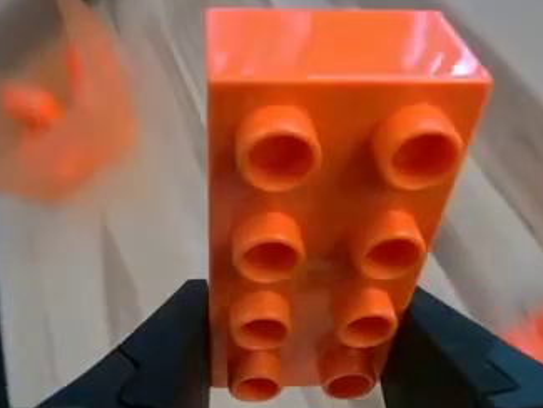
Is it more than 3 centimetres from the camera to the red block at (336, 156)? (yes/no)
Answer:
Yes.
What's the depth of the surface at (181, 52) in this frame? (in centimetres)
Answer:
That's 43.7 centimetres.
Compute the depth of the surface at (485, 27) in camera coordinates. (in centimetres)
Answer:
Maybe 32.1 centimetres.
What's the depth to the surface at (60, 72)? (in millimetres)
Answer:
490 millimetres from the camera.
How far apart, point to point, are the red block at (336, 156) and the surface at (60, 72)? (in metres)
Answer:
It's about 0.485 metres.
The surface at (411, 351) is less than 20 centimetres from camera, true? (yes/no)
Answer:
Yes.
